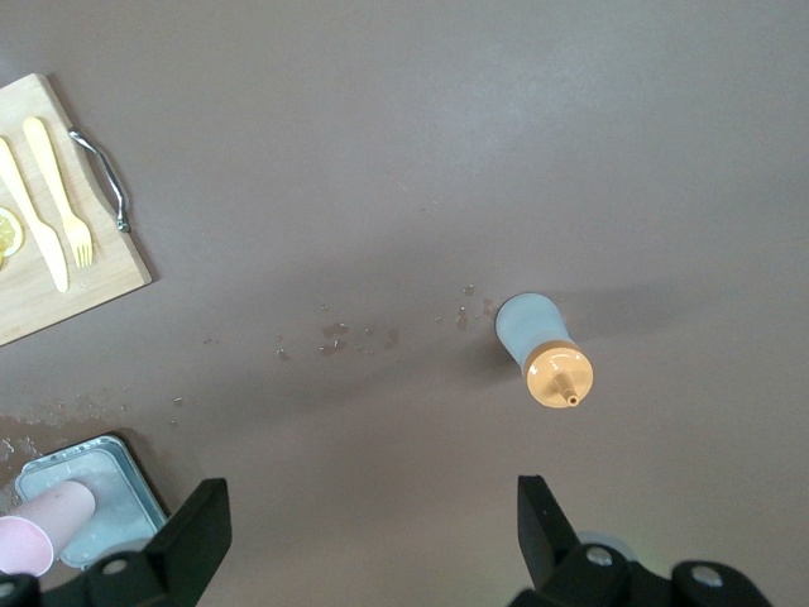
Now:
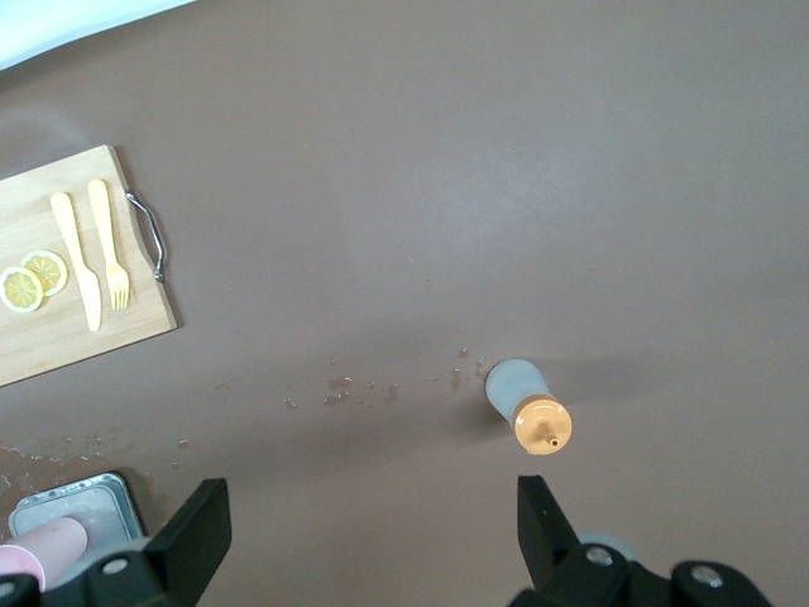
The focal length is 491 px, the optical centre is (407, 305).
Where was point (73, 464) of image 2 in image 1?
[71, 427]
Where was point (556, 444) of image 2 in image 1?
[575, 401]
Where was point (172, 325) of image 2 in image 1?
[146, 279]
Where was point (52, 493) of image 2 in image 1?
[53, 458]
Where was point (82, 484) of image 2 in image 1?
[82, 448]
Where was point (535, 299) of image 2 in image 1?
[549, 223]
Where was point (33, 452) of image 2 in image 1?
[28, 417]
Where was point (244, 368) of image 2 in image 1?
[230, 320]
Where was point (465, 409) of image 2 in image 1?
[475, 350]
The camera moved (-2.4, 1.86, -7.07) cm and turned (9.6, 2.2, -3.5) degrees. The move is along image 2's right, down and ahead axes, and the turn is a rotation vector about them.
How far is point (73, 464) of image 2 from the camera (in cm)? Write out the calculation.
Same point in image 1: (71, 427)
Lens distortion: small
Corrected for the turn = (71, 427) rotated by (-9.6, -2.2, 3.5) degrees = (12, 500)
Parallax in x = 12 - 73 = -61 px
Pixels from centre = 12 - 407 = -395 px
Depth = (focal length * move right - pixels from centre * move ahead) / parallax = (491 * (-2.4) - (-395) * (-7.07)) / (-61) = (-1178.4 - 2792.65) / (-61) = -3971.05 / (-61) = 65.1 cm
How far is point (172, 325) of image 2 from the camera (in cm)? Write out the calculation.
Same point in image 1: (146, 279)
Lens distortion: small
Corrected for the turn = (146, 279) rotated by (-9.6, -2.2, 3.5) degrees = (120, 345)
Parallax in x = 120 - 172 = -52 px
Pixels from centre = 120 - 407 = -287 px
Depth = (focal length * move right - pixels from centre * move ahead) / parallax = (491 * (-2.4) - (-287) * (-7.07)) / (-52) = (-1178.4 - 2029.09) / (-52) = -3207.49 / (-52) = 61.7 cm
